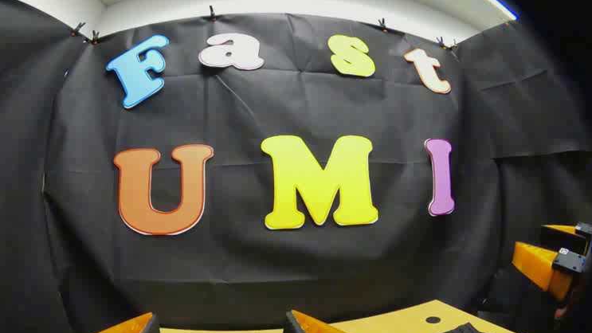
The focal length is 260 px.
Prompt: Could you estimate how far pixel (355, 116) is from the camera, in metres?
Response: roughly 0.769 meters

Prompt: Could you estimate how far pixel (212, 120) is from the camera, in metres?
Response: roughly 0.660 meters

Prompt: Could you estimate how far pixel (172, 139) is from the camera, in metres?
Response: roughly 0.619 meters

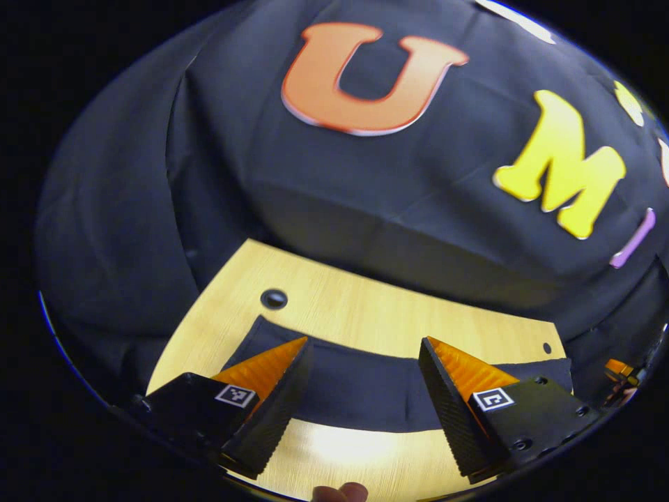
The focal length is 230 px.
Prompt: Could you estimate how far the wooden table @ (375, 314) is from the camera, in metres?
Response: roughly 0.446 meters

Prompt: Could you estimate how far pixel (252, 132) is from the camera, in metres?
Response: roughly 0.362 meters

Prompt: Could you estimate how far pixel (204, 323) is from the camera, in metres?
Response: roughly 0.345 meters

